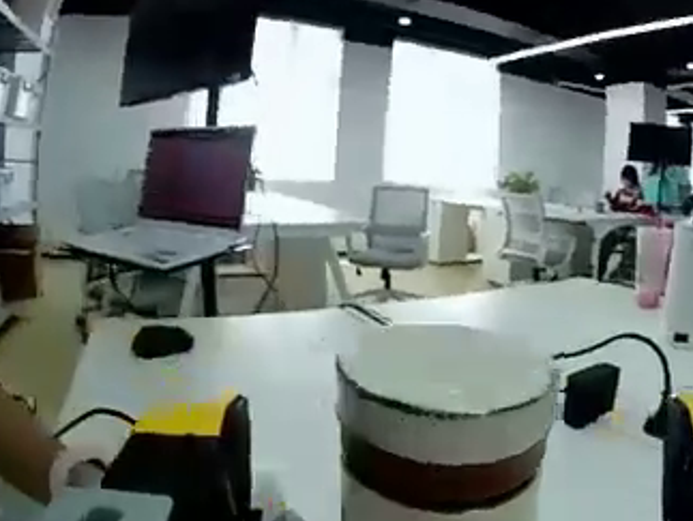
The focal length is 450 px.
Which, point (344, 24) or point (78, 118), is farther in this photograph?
point (344, 24)

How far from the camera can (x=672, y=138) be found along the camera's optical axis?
3.010 meters

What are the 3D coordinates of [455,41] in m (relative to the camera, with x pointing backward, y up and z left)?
(-4.918, 2.651, -1.252)

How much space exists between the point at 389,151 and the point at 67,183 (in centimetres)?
352.4

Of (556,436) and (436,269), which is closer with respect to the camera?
(556,436)

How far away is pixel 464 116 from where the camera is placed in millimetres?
5163

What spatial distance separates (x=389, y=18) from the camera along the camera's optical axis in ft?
15.266

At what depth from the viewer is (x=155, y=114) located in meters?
4.046

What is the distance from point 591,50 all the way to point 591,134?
50.20 inches

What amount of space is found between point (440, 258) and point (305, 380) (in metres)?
4.192

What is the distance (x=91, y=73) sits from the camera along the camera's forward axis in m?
3.735

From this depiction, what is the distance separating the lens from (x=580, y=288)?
1067 mm

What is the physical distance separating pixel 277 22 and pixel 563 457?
491.6cm

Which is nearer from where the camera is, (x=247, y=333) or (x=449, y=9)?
(x=247, y=333)

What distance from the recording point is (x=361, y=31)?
4.688 meters

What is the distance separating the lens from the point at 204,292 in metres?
1.082

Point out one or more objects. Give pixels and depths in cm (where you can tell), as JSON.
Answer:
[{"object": "brown band", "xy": [443, 472]}, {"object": "laptop", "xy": [192, 183], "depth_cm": 97.8}]

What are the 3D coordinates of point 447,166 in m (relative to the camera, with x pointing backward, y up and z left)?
(-5.180, 1.117, -1.183)
